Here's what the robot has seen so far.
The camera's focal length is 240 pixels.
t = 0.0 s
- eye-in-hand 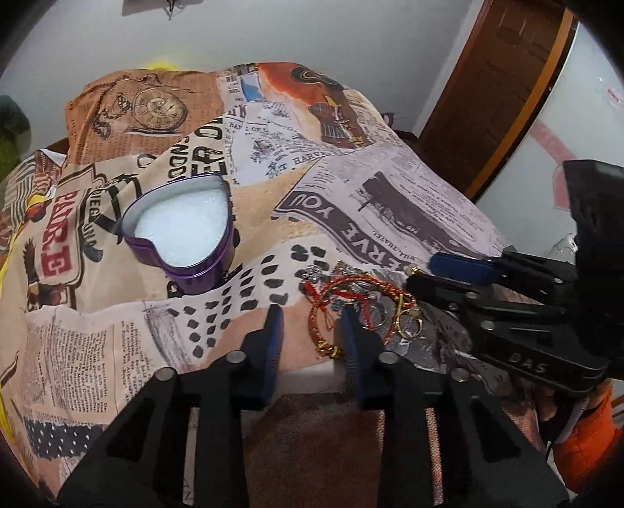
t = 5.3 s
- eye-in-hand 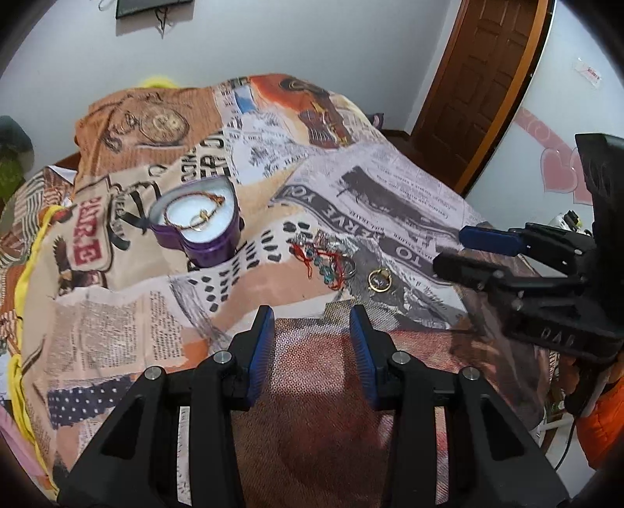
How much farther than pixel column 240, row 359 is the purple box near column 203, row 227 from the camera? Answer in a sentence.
The front-to-back separation from pixel column 240, row 359 back to the purple box near column 203, row 227 is 13.4 centimetres.
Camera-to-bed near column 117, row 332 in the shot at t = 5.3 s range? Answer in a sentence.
The z-distance from the camera to the bed near column 117, row 332 in the shot at t = 5.3 s is 14.3 centimetres.
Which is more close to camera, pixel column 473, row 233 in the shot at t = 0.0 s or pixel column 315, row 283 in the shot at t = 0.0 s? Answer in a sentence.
Weighing pixel column 473, row 233 in the shot at t = 0.0 s against pixel column 315, row 283 in the shot at t = 0.0 s for camera distance, the nearer is pixel column 315, row 283 in the shot at t = 0.0 s.
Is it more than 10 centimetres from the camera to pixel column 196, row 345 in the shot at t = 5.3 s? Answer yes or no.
Yes.
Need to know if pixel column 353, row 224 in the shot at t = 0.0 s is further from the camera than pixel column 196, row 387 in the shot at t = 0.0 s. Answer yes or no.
Yes.
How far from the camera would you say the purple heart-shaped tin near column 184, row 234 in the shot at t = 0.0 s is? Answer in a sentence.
The depth at the purple heart-shaped tin near column 184, row 234 in the shot at t = 0.0 s is 16.4 centimetres.
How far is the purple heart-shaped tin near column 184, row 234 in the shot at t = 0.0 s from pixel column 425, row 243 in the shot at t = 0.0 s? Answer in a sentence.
The purple heart-shaped tin near column 184, row 234 in the shot at t = 0.0 s and pixel column 425, row 243 in the shot at t = 0.0 s are 21.1 centimetres apart.
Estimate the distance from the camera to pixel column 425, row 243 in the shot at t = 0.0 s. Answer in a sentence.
Pixel column 425, row 243 in the shot at t = 0.0 s sits 21.0 centimetres from the camera.
